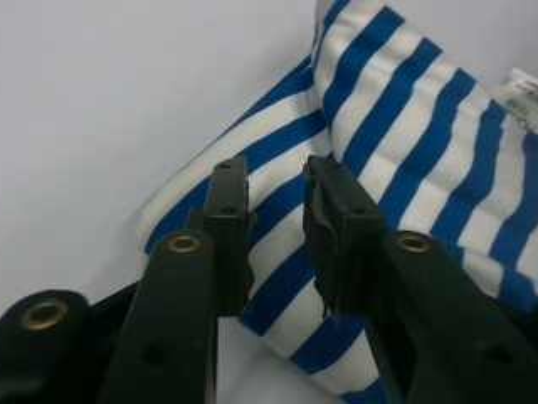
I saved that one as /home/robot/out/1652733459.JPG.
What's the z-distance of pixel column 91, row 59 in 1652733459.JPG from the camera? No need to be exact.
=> 16 cm.
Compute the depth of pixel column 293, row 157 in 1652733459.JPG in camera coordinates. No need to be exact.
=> 13 cm.
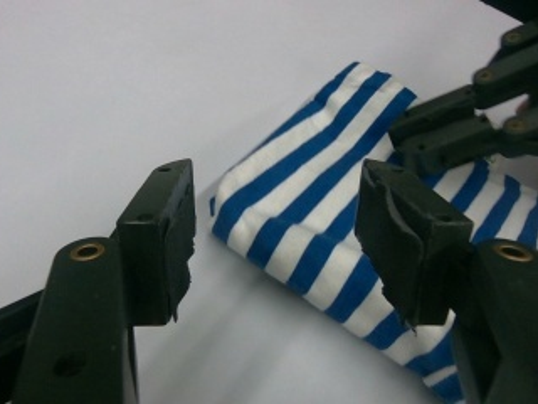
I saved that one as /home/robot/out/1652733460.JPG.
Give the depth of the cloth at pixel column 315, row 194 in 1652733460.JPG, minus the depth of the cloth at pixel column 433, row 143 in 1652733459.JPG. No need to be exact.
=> 5 cm.
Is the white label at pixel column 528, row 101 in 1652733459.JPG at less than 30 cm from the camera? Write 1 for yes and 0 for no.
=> 1
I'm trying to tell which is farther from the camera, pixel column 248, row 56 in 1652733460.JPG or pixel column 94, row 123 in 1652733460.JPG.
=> Pixel column 248, row 56 in 1652733460.JPG.
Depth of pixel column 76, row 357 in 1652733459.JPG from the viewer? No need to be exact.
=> 5 cm.
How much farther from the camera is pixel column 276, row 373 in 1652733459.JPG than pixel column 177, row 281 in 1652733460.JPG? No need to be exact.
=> 4 cm.
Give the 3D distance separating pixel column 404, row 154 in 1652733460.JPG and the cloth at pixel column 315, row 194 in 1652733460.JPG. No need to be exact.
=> 5 cm.
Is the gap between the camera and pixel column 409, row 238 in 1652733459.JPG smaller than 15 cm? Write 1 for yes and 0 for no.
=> 1
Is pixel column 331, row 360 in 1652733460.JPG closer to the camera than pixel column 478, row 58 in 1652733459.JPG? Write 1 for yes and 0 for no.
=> 1
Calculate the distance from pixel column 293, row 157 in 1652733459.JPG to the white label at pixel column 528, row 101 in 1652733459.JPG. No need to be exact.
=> 12 cm.
